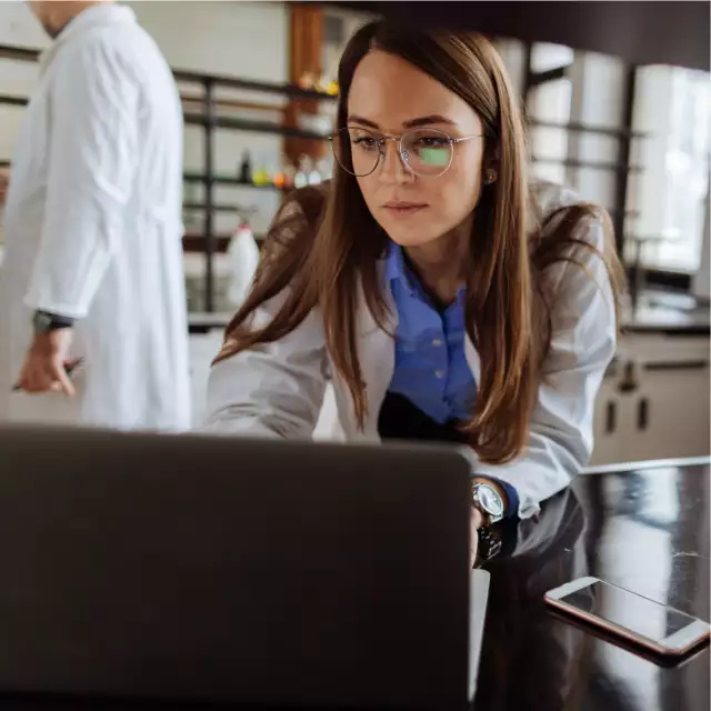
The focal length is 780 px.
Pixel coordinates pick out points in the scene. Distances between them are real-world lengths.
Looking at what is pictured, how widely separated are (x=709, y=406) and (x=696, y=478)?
179 cm

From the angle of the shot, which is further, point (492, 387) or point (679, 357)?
point (679, 357)

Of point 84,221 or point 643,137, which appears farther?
point 643,137

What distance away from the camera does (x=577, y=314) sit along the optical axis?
3.42ft

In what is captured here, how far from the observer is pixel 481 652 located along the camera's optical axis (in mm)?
570

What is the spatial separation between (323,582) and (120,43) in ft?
4.22

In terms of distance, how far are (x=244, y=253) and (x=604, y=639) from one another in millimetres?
1970

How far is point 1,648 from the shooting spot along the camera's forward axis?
0.46 m

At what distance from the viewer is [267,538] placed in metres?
0.43

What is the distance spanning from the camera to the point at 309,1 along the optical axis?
10.6 inches

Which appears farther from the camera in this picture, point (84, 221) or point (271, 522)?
point (84, 221)

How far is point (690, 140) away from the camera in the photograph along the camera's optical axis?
121 inches

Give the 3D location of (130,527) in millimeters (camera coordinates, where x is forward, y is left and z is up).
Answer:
(427, 124, -95)

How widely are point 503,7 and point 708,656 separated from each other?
0.49 metres

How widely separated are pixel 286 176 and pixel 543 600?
279 cm

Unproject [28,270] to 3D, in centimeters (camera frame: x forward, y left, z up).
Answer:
(151, 64, 17)

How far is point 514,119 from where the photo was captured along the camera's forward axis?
938 millimetres

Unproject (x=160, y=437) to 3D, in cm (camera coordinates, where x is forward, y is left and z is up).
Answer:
(42, 11, -4)

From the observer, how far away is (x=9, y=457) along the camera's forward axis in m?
0.42

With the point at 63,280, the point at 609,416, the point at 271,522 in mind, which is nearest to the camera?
the point at 271,522

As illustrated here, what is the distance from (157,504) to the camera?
16.7 inches

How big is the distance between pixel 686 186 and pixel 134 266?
94.8 inches

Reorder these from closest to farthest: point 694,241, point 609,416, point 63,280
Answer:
point 63,280 < point 609,416 < point 694,241
